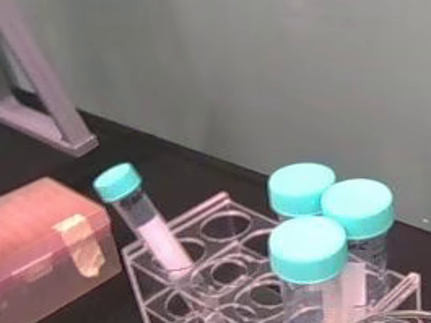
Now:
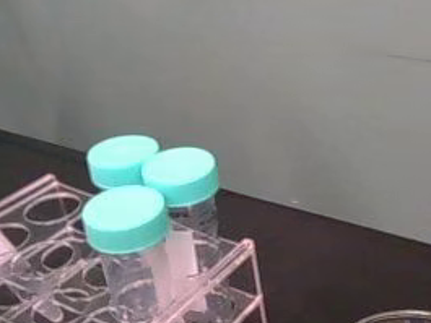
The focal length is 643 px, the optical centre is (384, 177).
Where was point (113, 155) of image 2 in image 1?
[293, 182]
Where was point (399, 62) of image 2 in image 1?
out of view
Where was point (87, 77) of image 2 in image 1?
[236, 89]
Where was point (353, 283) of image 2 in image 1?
out of view
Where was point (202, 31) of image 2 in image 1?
[348, 50]
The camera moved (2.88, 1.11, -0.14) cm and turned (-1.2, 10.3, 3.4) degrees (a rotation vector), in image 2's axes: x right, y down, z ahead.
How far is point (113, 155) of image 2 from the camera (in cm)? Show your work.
Same point in image 1: (293, 182)
Lens distortion: small
Corrected for the turn = (293, 182) rotated by (1.2, -10.3, -3.4) degrees = (171, 178)
Parallax in x = 171 − 113 = 58 px
Pixels from centre = 171 − 384 = -213 px
Depth = (focal length × move right − pixels from centre × move ahead) / parallax = (643 × 2.88 − (-213) × (-0.14)) / 58 = (1851.84 − 29.82) / 58 = 1822.02 / 58 = 31.4 cm
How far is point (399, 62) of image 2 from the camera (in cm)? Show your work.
Same point in image 1: out of view, so can't triangulate
Depth by eye ≈ 80.0 cm
